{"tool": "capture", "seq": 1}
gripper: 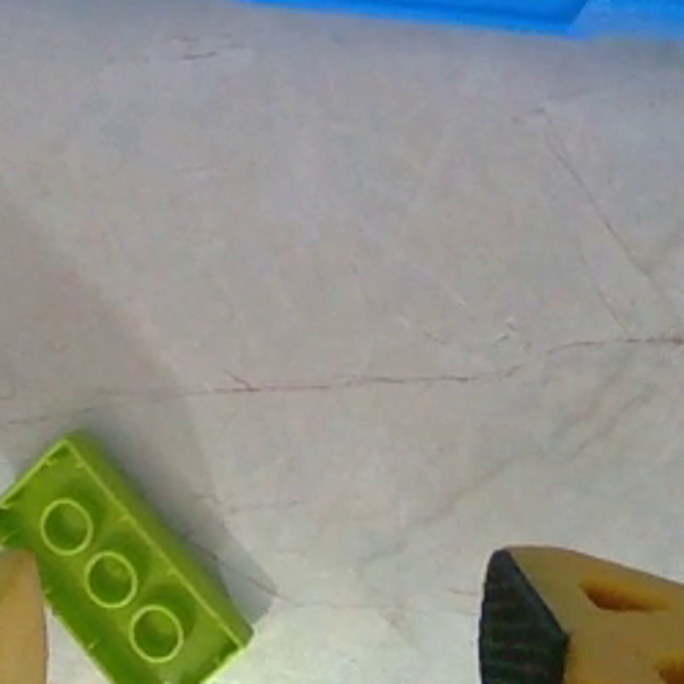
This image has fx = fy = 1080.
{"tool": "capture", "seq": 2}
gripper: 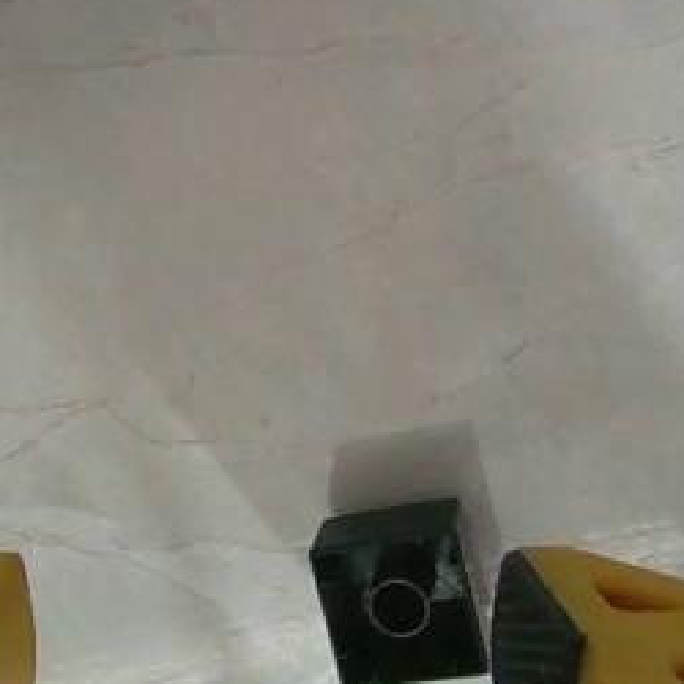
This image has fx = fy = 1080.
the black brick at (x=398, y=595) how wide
3.1 centimeters.
